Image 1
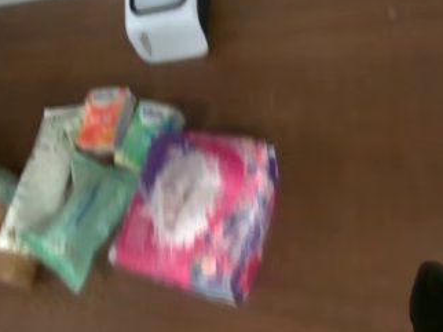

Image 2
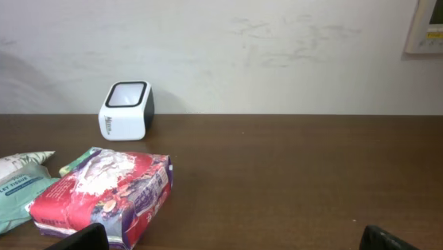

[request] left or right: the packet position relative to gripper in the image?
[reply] left
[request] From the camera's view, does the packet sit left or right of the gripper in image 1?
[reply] left
